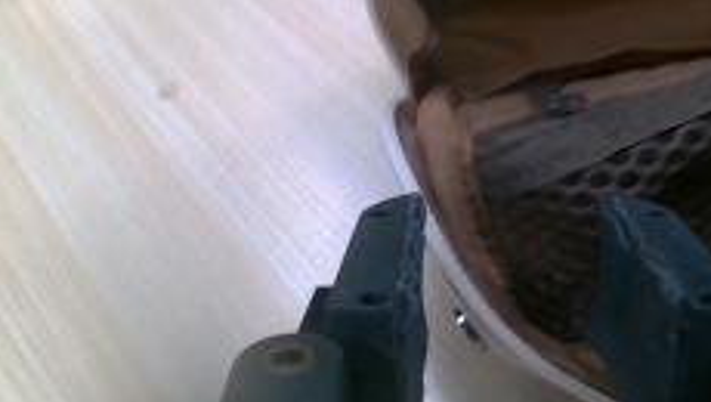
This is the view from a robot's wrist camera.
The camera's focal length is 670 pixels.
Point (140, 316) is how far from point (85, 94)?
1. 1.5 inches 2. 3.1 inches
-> 2. 3.1 inches
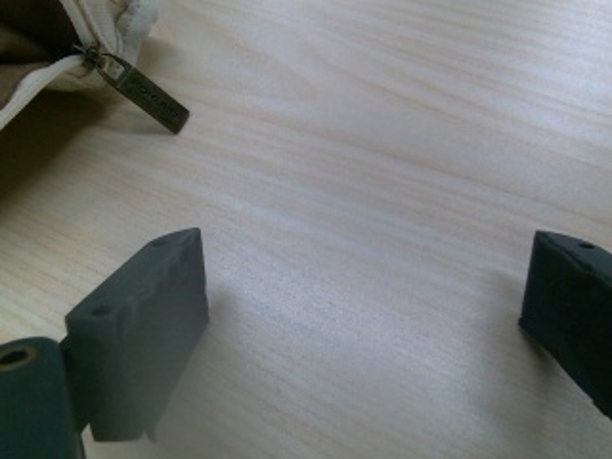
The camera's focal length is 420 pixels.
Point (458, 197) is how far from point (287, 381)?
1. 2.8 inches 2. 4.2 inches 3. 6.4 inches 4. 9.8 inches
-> 1. 2.8 inches
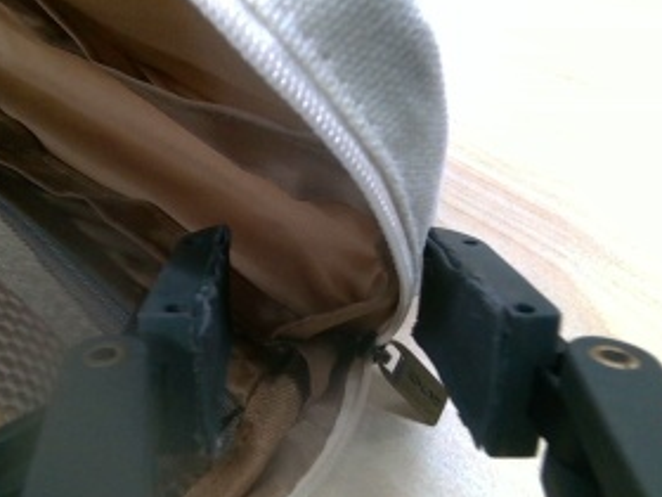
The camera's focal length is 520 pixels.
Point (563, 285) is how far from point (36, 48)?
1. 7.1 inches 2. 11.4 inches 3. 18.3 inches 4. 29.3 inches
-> 1. 7.1 inches
